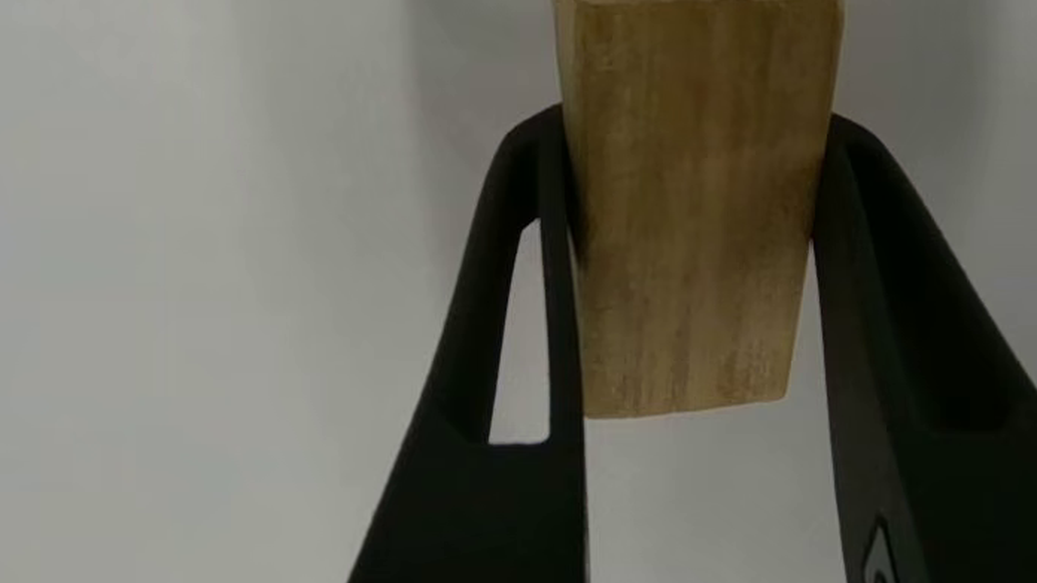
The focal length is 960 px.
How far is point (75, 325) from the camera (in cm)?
16.3
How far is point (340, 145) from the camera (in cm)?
14.8
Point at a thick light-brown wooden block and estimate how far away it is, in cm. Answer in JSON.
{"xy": [696, 157], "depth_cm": 10.4}
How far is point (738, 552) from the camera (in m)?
0.190
